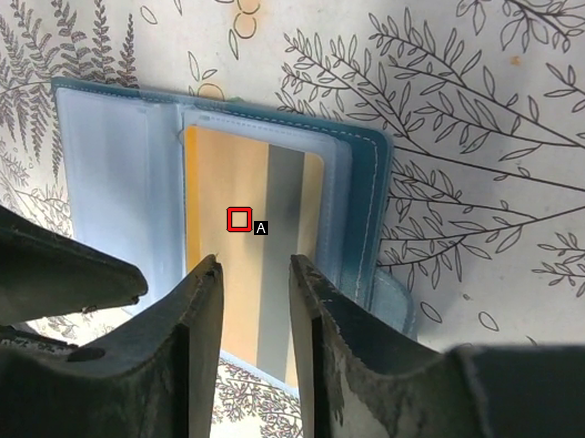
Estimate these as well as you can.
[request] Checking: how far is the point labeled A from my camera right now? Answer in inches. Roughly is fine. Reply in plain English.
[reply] The camera is separated from the point labeled A by 6 inches.
